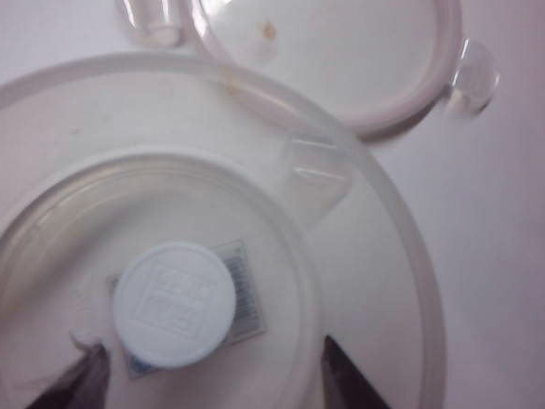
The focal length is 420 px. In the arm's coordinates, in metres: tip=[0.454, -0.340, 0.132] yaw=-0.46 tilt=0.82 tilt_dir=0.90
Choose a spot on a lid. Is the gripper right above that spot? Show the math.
Lid: at (364, 37)
Spot straight below the gripper: (205, 350)
Gap right in the image ≈ 0.082 m
Gap up in the image ≈ 0.151 m
Image right, in the arm's axes = (cos(yaw), sin(yaw)) = (cos(-0.46), sin(-0.46)) = (0.896, -0.444)
Image up, in the arm's axes = (-sin(yaw), cos(yaw)) = (0.444, 0.896)
Move = gap right × image right + gap up × image up = 0.082 × (0.896, -0.444) + 0.151 × (0.444, 0.896) = (0.141, 0.099) m
New position = tip + move = (0.454, -0.340) + (0.141, 0.099) = (0.595, -0.241) m
Distance to move = √(0.141² + 0.099²) = 0.172 m
Lined up (within 0.02 m)? 0.172 ≥ 0.02, so no
